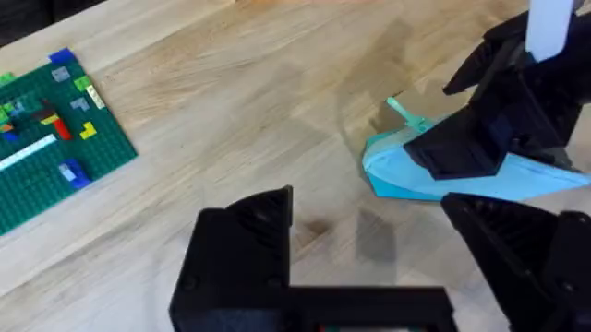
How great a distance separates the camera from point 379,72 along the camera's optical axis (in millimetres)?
452

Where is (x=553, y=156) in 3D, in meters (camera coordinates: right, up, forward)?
(0.300, 0.015, 0.387)

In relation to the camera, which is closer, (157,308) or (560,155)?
(157,308)

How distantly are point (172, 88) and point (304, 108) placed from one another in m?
0.167

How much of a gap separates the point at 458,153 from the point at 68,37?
1.533ft

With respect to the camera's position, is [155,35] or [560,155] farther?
[155,35]

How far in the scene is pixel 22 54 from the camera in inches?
16.18

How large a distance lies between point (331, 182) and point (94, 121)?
0.946 ft

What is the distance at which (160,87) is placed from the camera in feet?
1.370

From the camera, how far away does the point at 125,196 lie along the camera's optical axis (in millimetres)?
380

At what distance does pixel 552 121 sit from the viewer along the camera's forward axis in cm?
21.7

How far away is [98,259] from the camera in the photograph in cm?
36.0

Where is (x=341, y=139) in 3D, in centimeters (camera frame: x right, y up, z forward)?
(6.0, 3.7, 42.2)

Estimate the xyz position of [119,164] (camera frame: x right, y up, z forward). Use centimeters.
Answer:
(-19.9, 0.6, 38.7)

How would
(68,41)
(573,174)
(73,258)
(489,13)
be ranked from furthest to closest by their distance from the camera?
(489,13) > (68,41) > (73,258) > (573,174)

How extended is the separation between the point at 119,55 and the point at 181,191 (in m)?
0.194

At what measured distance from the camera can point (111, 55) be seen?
42.2 cm

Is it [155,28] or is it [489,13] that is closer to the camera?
[155,28]

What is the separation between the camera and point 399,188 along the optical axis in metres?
0.392

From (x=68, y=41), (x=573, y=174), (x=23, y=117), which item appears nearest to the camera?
(x=573, y=174)

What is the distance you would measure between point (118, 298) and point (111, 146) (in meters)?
0.169

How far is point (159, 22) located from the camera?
44.1 centimetres

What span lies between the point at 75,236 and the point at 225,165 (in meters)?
0.178
